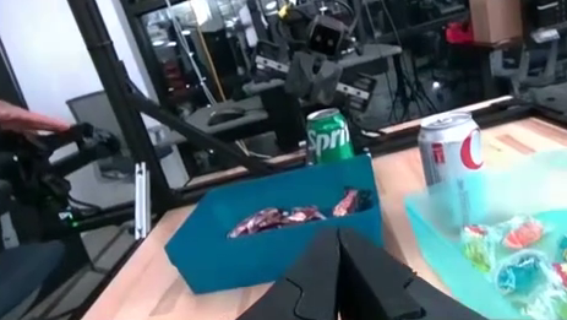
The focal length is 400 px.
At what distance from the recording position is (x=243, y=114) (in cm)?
128.4

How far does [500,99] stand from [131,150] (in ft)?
2.481

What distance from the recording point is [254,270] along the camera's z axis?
44.9 cm

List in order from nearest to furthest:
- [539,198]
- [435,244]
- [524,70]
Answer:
[435,244] → [539,198] → [524,70]

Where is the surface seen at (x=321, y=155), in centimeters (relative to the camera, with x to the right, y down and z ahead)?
(6.3, -0.8, 64.4)

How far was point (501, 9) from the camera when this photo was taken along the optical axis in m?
2.213

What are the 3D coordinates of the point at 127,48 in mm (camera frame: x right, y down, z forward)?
(-1405, -1010, 3707)

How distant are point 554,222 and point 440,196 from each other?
112 millimetres

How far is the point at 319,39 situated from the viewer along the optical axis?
1.924 ft

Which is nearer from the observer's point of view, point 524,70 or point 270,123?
point 270,123

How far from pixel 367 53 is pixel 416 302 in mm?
1233

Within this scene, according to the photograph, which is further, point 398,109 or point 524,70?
point 398,109

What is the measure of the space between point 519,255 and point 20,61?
3.514 meters

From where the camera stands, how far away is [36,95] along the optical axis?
10.173 feet

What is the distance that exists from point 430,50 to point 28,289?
10.868 ft

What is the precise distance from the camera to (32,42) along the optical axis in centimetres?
313.3

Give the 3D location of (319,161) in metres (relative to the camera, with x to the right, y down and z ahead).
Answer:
(0.059, 0.002, 0.649)

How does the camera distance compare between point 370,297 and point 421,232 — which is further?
point 421,232

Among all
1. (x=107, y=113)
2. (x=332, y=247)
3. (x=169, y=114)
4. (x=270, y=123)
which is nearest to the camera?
(x=332, y=247)

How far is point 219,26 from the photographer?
143.60 inches

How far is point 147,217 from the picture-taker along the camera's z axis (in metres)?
0.740

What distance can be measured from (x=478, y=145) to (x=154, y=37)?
376.7 cm

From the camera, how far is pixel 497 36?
7.472 feet
